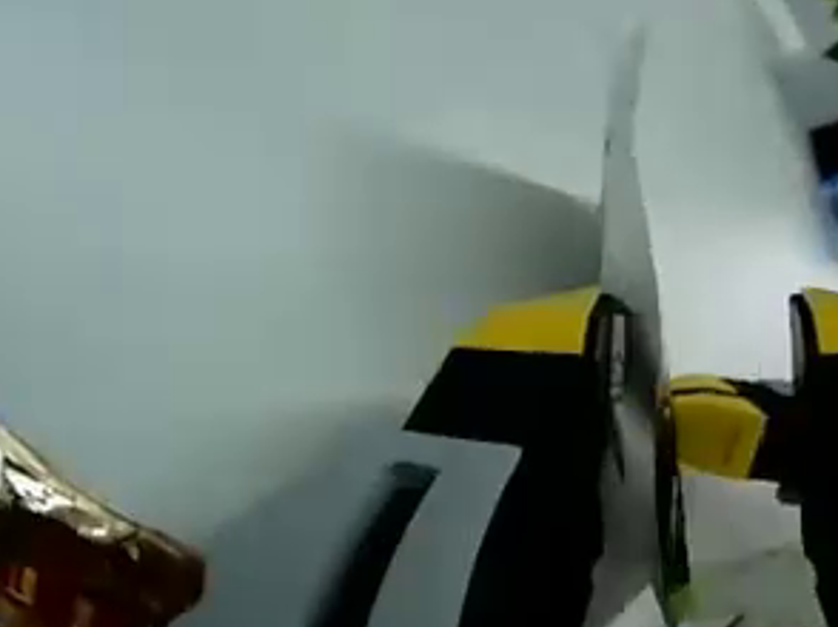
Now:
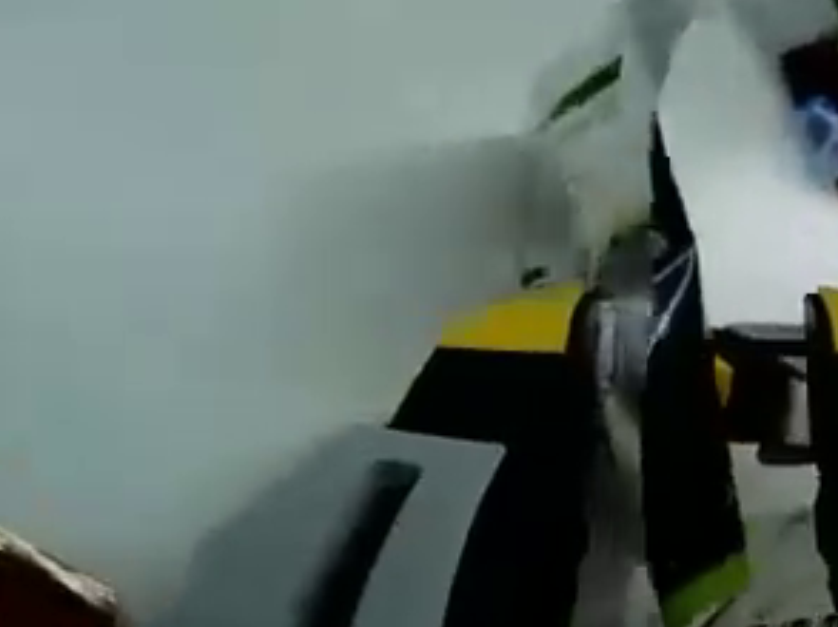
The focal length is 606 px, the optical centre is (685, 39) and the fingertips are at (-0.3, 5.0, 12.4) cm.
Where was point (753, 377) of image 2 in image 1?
[779, 425]
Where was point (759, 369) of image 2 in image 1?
[775, 412]
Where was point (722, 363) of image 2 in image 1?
[743, 404]
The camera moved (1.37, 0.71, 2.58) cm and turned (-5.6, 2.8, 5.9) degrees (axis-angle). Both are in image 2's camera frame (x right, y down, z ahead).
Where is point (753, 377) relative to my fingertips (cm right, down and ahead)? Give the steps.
Same point in image 1: (779, 425)
Lens distortion: too large to triangulate
Estimated depth ~ 15.6 cm
Right of the camera ~ 2.0 cm
Down from the camera ~ 9.8 cm
Offset = (right, down, depth) - fingertips = (2.0, 9.8, 15.6) - (-0.3, 5.0, 12.4) = (2.3, 4.8, 3.2) cm
Is that point where the fingertips would close? no
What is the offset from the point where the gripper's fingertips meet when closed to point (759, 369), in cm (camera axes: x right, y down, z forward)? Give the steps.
Same point in image 1: (775, 412)
Lens distortion: too large to triangulate
Estimated depth ~ 15.8 cm
Right of the camera ~ 2.2 cm
Down from the camera ~ 9.7 cm
Offset = (right, down, depth) - fingertips = (2.2, 9.7, 15.8) - (-0.3, 5.0, 12.4) = (2.5, 4.7, 3.4) cm
Is that point where the fingertips would close? no
